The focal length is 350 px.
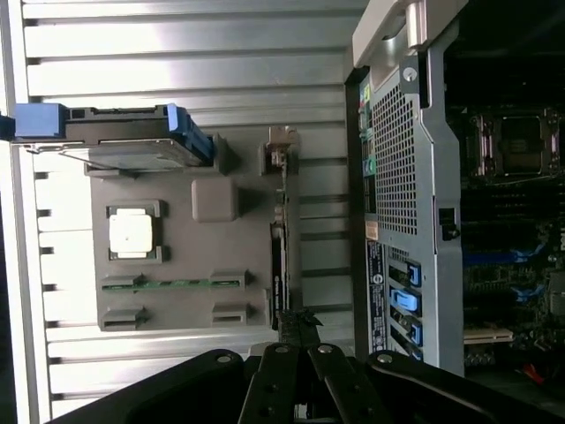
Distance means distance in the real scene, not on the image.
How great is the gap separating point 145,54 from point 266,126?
150mm

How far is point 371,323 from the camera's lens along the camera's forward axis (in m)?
0.365

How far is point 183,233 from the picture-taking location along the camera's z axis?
1.198 feet

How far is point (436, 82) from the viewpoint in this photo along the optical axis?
0.726 feet

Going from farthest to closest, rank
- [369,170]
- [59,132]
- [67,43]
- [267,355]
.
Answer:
[67,43]
[369,170]
[59,132]
[267,355]

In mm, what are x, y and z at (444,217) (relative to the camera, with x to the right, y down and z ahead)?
(99, 1, 210)

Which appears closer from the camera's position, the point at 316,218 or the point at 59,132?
the point at 59,132

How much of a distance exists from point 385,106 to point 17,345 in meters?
0.445

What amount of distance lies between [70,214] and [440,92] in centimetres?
36.8

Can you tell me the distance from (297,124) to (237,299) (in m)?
0.196

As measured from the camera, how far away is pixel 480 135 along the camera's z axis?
35.7 cm

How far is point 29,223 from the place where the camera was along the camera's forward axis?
0.368 metres

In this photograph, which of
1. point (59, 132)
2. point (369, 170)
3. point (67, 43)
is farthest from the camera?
point (67, 43)

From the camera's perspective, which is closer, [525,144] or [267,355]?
[267,355]

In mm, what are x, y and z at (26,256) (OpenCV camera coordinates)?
(-274, 43, 368)

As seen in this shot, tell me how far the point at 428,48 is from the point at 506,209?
22.3 cm

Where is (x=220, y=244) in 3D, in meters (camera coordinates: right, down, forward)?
(-0.065, 0.030, 0.368)

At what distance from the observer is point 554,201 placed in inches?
14.24

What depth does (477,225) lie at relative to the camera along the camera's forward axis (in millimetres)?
361

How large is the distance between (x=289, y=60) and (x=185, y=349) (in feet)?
1.084

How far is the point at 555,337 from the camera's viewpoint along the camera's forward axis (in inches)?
14.58

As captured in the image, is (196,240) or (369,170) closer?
(369,170)

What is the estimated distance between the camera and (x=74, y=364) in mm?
376
